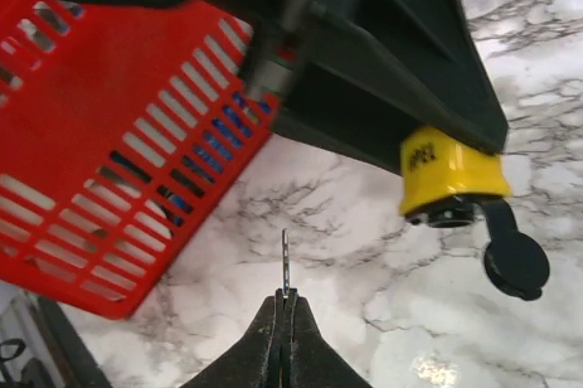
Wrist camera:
Prompt: Should a centred tool travel away from or towards the right side of the frame to grab the padlock near (448, 171)?
Response: towards

Prompt: To drag the padlock near (448, 171) toward the centre of the photo, which way should it be pulled, right or left?
Response: left

